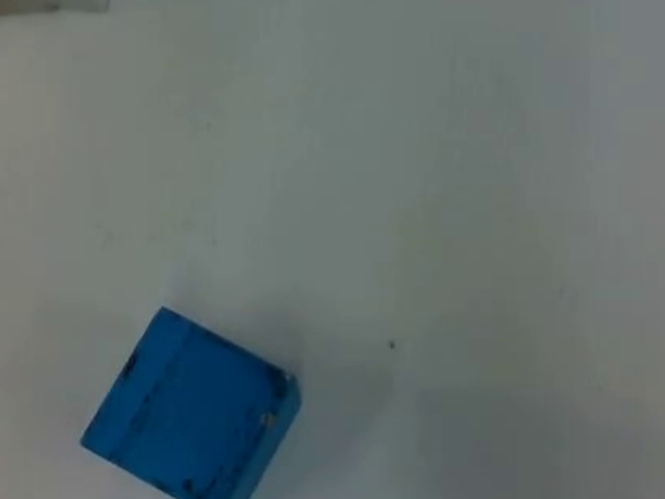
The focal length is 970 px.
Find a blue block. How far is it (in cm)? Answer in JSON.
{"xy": [195, 415], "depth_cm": 29.2}
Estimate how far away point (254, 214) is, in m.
0.359
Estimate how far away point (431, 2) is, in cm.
37.7
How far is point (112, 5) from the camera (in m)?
0.383
